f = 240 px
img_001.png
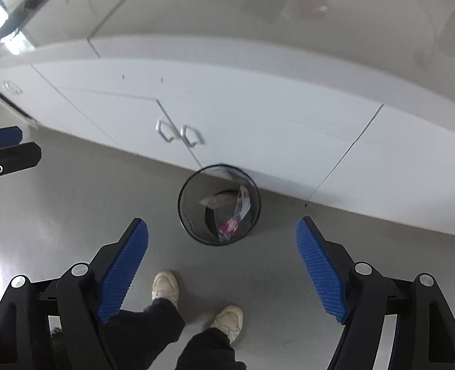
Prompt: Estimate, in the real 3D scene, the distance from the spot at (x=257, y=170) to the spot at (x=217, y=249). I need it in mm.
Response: Approximately 396 millimeters

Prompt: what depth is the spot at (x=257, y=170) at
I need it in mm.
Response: Approximately 713 millimeters

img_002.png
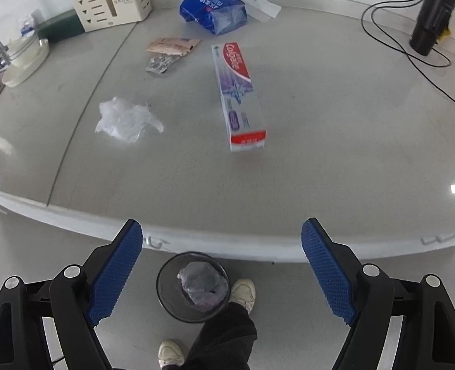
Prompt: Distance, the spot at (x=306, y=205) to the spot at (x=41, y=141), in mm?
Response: Approximately 478 millimeters

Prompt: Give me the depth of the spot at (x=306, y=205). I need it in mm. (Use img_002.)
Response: Approximately 288 millimeters

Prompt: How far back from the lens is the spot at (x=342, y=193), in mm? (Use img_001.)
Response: Approximately 682 millimeters

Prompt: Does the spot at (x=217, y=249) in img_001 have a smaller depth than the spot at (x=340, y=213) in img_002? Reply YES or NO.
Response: NO

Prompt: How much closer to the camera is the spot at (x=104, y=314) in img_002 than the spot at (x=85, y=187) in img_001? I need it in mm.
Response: 1018 millimeters

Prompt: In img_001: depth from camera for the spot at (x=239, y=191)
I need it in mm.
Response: Approximately 945 millimeters

